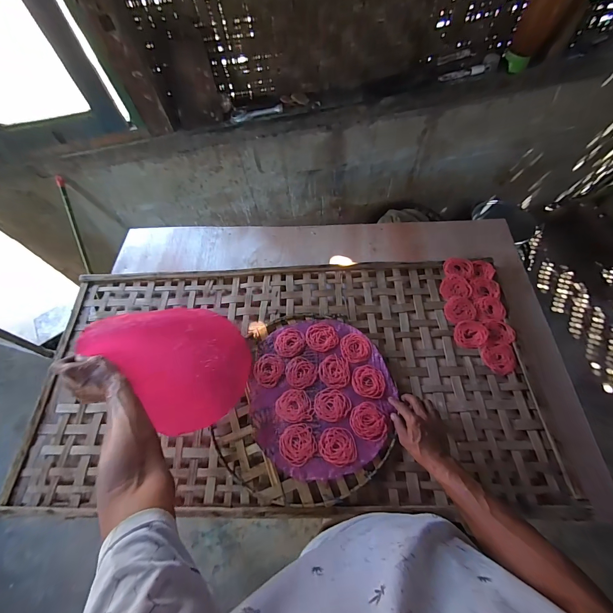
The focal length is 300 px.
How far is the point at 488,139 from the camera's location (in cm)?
130.3

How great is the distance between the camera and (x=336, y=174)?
129.6 cm

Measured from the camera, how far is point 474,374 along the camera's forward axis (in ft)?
2.220

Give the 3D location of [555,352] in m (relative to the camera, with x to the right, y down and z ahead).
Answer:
(0.571, 0.105, 0.678)

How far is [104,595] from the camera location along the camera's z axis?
0.799 feet

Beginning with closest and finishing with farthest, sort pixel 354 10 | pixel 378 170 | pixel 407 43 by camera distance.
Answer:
1. pixel 354 10
2. pixel 407 43
3. pixel 378 170

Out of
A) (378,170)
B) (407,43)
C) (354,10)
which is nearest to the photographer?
(354,10)

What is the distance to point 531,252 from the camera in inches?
62.80

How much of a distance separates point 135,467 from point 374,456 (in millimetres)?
437

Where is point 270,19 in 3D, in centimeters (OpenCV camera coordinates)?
(-11.1, -87.9, 89.2)

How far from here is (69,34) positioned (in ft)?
2.647

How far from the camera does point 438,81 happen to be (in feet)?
3.565

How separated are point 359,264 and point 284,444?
1.630 ft

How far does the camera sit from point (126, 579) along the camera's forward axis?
0.821 feet

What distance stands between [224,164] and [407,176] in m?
0.828

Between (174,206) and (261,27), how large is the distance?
0.722 meters

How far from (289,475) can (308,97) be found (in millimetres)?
1196

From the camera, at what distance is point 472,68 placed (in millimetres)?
1069

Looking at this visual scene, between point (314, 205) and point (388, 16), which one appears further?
point (314, 205)

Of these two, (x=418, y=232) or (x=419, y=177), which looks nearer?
(x=418, y=232)

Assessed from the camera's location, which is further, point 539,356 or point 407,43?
point 407,43

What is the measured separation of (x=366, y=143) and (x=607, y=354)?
141.1cm

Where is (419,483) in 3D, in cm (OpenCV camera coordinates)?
(22.3, 34.8, 58.5)
